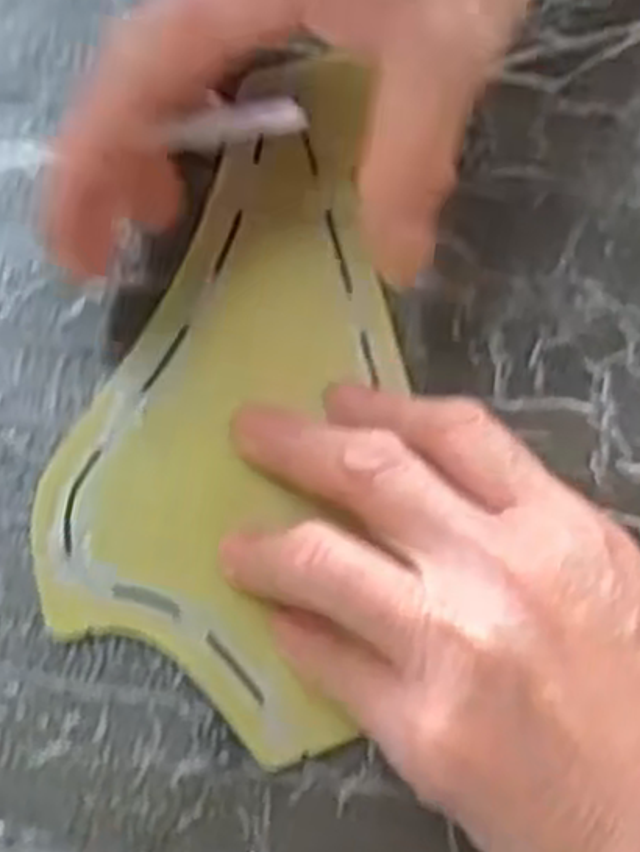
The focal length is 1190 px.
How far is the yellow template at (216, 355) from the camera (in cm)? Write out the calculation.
Edges: (346, 58), (242, 746)
Physical size ≈ 18.3 cm
Size in the image = √((346 - 242)² + (746 - 58)²) = 696 px
Depth = focal length × physical size / size in the image = 1190 × 18.3 / 696 = 31.3 cm
